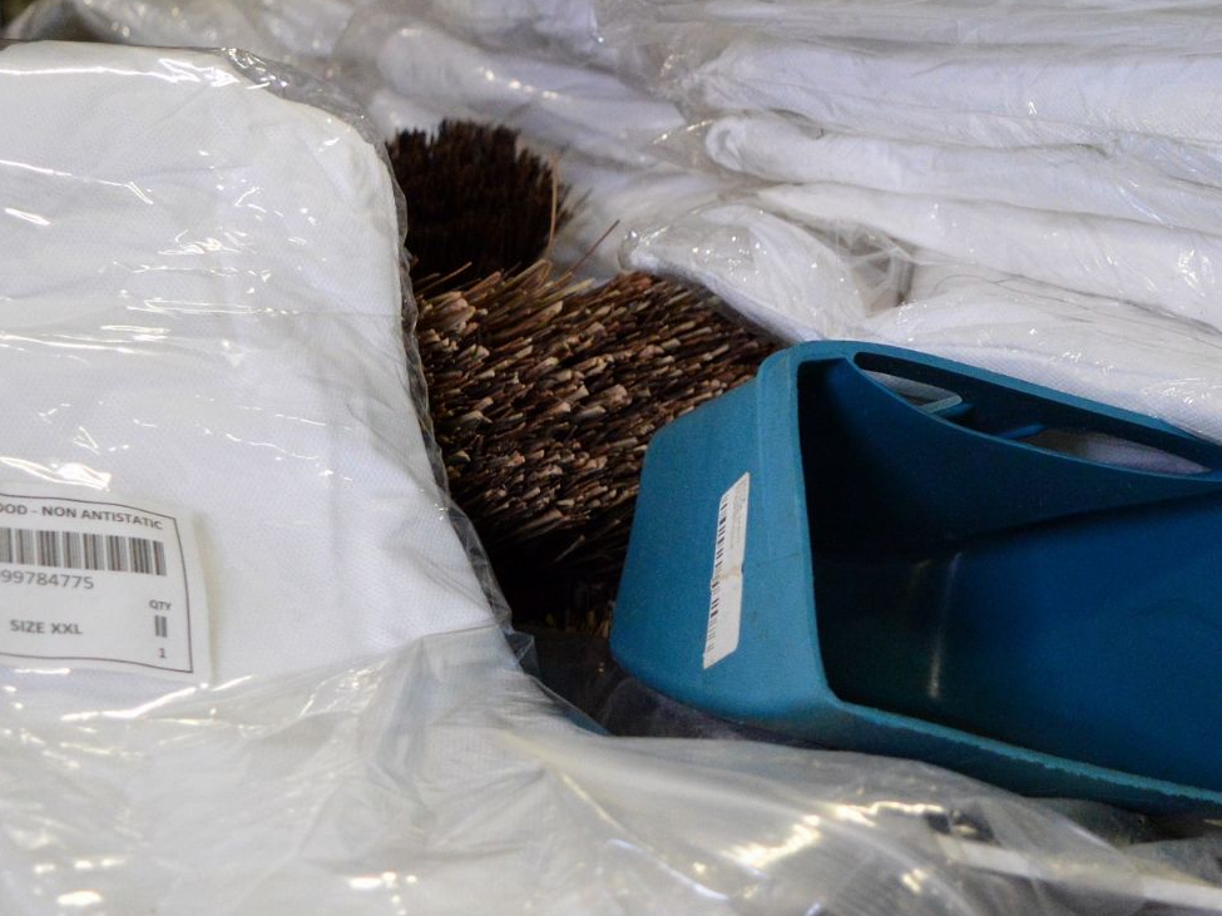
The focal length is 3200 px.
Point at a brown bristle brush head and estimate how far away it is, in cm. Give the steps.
Location: (545, 370)
Opposite edges: (474, 124), (604, 630)
Span in the image = √((604 − 474)² + (630 − 124)²) = 522 px
Real span ≈ 13.5 cm
Distance = focal length × real span / span in the image = 3200 × 13.5 / 522 = 82.8 cm
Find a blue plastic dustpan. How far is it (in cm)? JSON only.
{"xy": [997, 589], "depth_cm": 78.1}
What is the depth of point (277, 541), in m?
0.697
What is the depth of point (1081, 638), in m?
0.765
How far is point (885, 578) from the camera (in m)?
0.783
